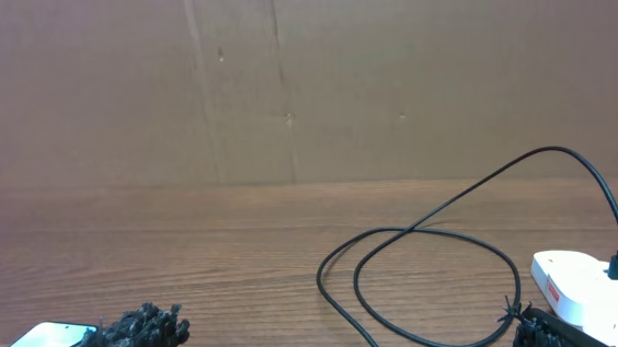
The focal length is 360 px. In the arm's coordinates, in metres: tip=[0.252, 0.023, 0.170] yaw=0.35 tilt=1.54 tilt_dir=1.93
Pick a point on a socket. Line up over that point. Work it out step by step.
Socket: at (586, 287)
Where the gripper would land: below the image
Gap right in the image ≈ 0.180 m
Gap up in the image ≈ 0.150 m
Image right, in the arm's axes = (cos(yaw), sin(yaw)) = (cos(0.35), sin(0.35)) = (0.939, 0.343)
Image up, in the arm's axes = (-sin(yaw), cos(yaw)) = (-0.343, 0.939)
Move = gap right * image right + gap up * image up = 0.180 * (0.939, 0.343) + 0.150 * (-0.343, 0.939) = (0.118, 0.203) m
Goal = tip + move = (0.252, 0.023) + (0.118, 0.203) = (0.370, 0.226) m
Distance to move = sqrt(0.118^2 + 0.203^2) = 0.235 m
Already lined up (within 0.02 m)? 0.235 >= 0.02, so no
